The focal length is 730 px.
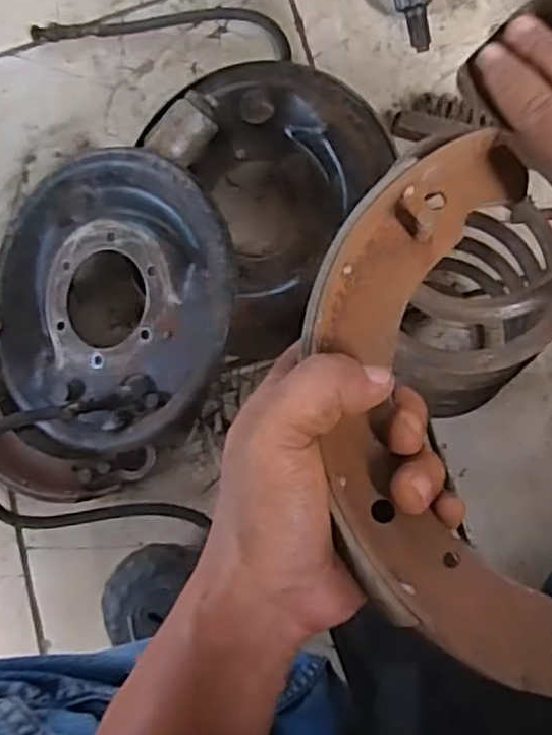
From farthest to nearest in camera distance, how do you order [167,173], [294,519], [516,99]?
[167,173]
[516,99]
[294,519]

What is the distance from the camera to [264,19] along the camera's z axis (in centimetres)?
74.6

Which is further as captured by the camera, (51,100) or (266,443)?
(51,100)

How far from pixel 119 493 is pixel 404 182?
490 mm

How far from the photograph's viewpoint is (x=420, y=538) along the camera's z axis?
0.276 m

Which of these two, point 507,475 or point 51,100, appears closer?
point 507,475

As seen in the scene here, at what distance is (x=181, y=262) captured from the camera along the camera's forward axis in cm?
65.1

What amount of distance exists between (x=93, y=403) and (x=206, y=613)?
15.87 inches

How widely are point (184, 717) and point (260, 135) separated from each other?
53.8 centimetres

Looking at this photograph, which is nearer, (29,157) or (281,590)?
(281,590)

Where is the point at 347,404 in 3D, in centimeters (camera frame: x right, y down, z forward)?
(2.6, 1.3, 26.1)

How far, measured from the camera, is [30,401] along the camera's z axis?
0.701 metres

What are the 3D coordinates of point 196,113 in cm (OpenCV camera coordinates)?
(-7.2, -22.9, 65.3)

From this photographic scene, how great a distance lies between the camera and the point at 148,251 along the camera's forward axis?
0.652 m

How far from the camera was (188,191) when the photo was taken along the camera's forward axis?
622 mm

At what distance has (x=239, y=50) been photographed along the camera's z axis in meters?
0.743

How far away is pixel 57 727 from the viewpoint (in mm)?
333

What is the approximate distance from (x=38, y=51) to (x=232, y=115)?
0.866 ft

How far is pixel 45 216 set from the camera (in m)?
0.715

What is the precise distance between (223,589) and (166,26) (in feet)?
2.239

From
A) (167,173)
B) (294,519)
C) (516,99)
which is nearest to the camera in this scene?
(294,519)

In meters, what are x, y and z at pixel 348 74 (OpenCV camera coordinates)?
(0.074, -0.298, 0.729)

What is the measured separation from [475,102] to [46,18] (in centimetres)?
62.5
